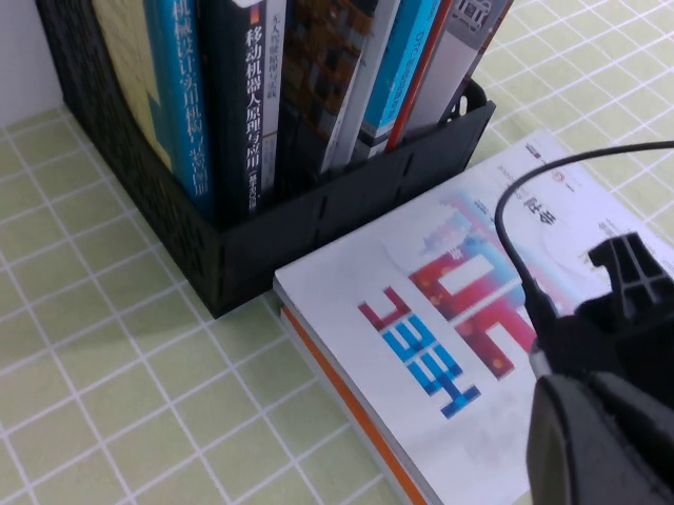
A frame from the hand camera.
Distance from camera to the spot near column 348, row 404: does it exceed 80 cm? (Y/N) N
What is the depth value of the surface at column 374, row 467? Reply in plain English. About 43.9 cm from the camera.
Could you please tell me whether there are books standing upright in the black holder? Yes, there are.
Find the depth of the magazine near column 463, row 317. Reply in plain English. Around 48.5 cm.
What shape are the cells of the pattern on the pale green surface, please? Roughly square
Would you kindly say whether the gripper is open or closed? It isn't clear from this photo whether the gripper is open or closed, as its jaws can't be made out plainly.
